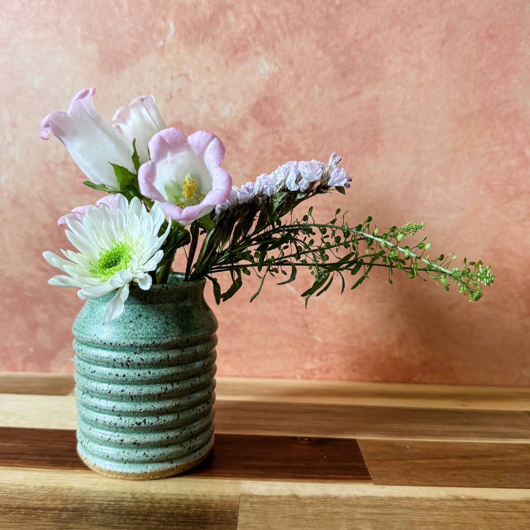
depth of the green speckled bud vase located at x=146, y=381
[a] 0.39m [b] 1.25m [c] 0.22m [d] 0.70m

a

depth of the pale pink campanula flower located at x=90, y=140
[a] 0.69m [b] 0.39m

b

depth of the white chrysanthemum flower located at x=110, y=251
[a] 0.39m [b] 0.26m

a

